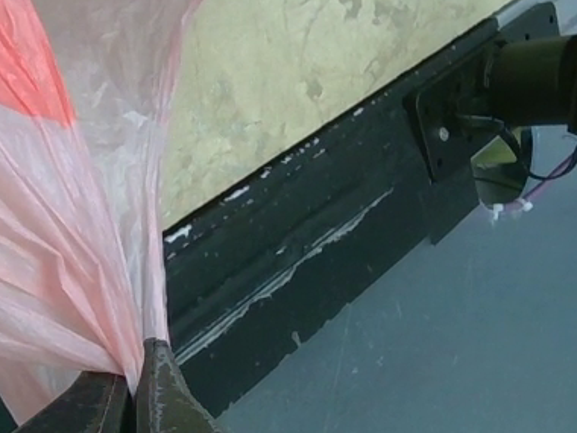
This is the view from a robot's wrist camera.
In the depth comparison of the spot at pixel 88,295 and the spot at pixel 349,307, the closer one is the spot at pixel 88,295.
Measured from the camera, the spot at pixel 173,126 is 13.6 inches away.
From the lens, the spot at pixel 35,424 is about 3.4 inches away.
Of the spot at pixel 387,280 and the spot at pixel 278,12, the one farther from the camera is the spot at pixel 387,280.
